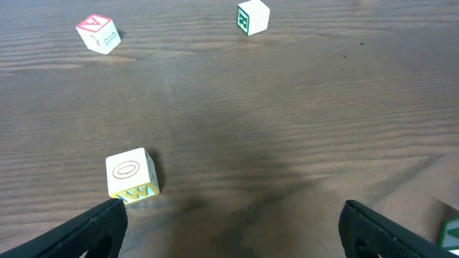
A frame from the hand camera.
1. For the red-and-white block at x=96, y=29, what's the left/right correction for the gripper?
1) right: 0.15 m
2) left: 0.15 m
2)
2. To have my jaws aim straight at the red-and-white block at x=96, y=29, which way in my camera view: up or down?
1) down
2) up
2)
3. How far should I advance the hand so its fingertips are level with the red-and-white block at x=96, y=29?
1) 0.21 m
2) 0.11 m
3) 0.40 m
1)
